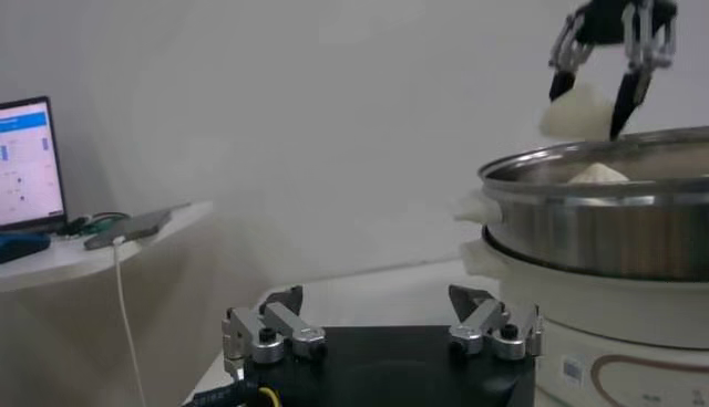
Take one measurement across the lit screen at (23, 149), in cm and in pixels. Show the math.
Physical size ≈ 22.7 cm
Opposite edges: (18, 102), (32, 220)
Size in pixels = √((32 − 18)² + (220 − 102)²) = 119 px
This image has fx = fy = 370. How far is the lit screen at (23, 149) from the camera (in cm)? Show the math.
Distance = focal length × physical size / size in pixels = 370 × 22.7 / 119 = 70.6 cm
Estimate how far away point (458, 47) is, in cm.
66.3
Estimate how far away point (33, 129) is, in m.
0.689
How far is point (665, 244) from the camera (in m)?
0.245
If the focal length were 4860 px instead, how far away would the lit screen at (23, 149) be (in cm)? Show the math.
Distance = focal length × physical size / size in pixels = 4860 × 22.7 / 119 = 927.1 cm
